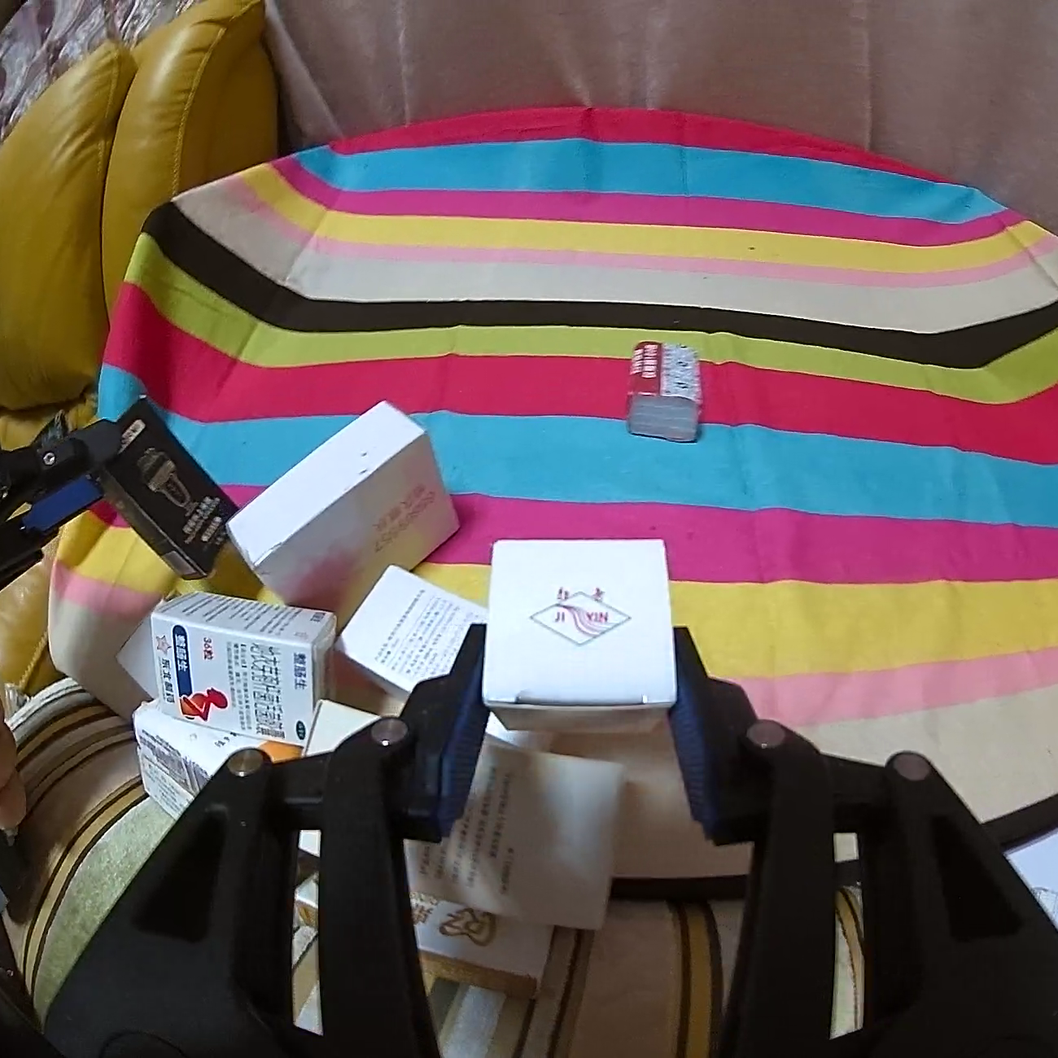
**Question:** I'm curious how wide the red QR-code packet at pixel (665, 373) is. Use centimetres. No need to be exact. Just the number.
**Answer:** 4

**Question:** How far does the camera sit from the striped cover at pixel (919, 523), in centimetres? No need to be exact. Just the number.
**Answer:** 23

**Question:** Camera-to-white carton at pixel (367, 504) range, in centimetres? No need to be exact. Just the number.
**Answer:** 18

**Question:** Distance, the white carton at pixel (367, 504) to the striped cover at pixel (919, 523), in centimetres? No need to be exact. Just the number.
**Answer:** 27

